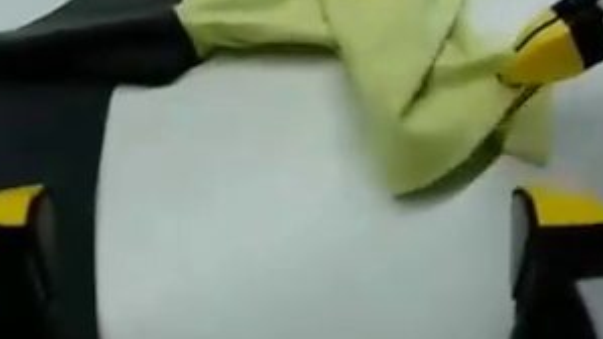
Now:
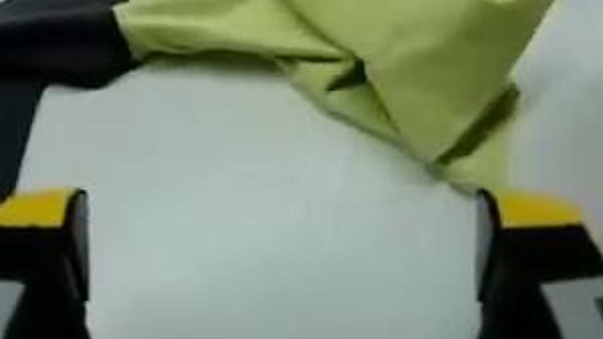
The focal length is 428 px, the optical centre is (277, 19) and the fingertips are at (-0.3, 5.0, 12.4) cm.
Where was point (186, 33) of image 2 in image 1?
[246, 28]
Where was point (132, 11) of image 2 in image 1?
[191, 9]
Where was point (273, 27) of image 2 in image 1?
[327, 18]
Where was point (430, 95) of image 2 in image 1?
[473, 79]
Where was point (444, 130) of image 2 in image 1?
[486, 112]
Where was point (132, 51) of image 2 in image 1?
[196, 47]
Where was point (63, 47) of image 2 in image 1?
[128, 48]
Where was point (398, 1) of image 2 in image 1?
out of view
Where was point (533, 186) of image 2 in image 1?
[567, 164]
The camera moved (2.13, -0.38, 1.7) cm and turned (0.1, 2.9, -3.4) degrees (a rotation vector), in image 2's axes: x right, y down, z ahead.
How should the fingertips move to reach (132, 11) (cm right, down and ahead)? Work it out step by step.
Same point in image 1: (191, 9)
Lens distortion: too large to triangulate
Depth by eye ≈ 24.9 cm
Right of the camera ≈ -8.8 cm
Down from the camera ≈ -0.5 cm
Offset = (right, down, depth) - fingertips = (-8.8, -0.5, 24.9) - (-0.3, 5.0, 12.4) = (-8.5, -5.5, 12.5) cm
Is that point where the fingertips would close? no
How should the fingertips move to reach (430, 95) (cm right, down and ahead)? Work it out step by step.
Same point in image 1: (473, 79)
Lens distortion: too large to triangulate
Depth by eye ≈ 22.3 cm
Right of the camera ≈ 8.4 cm
Down from the camera ≈ 4.2 cm
Offset = (right, down, depth) - fingertips = (8.4, 4.2, 22.3) - (-0.3, 5.0, 12.4) = (8.7, -0.8, 9.9) cm
Is that point where the fingertips would close? no
